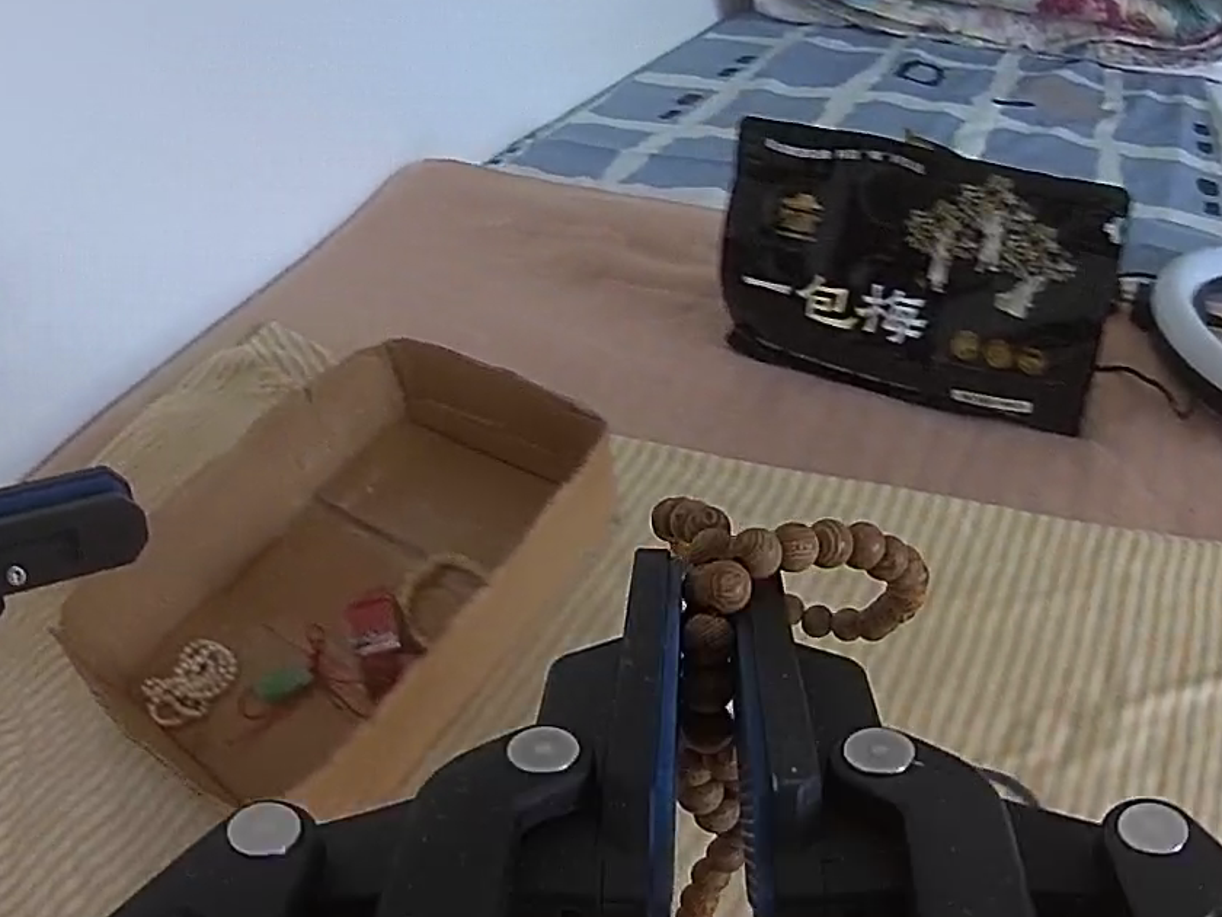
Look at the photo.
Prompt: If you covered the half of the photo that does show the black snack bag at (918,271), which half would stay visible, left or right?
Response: Left.

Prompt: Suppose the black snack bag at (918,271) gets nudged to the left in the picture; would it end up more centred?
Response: Yes.

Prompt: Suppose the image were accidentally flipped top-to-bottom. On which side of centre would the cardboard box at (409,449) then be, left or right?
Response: Left.

